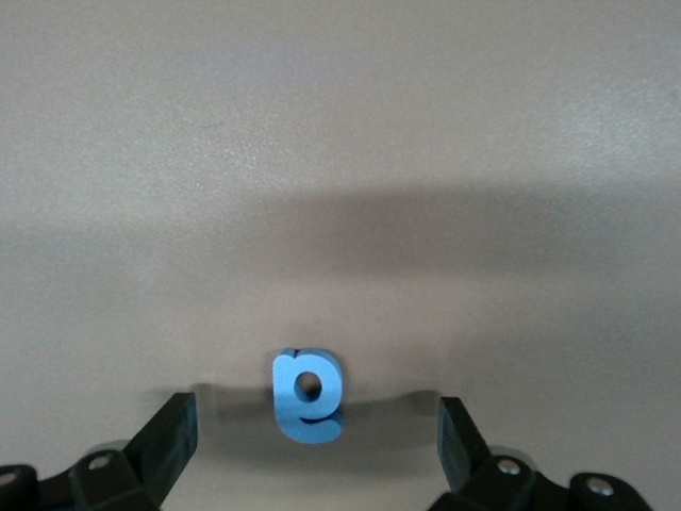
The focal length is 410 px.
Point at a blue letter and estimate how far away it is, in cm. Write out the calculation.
Position in the image: (309, 417)
Edges: (307, 349), (307, 443)
Size in the image = 443 − 349 = 94 px
Actual size ≈ 3.4 cm
Distance from the camera = focal length × actual size / size in the image = 410 × 3.4 / 94 = 14.8 cm
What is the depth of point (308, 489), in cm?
15.6
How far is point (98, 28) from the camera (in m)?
0.13
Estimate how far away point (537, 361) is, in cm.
14.7
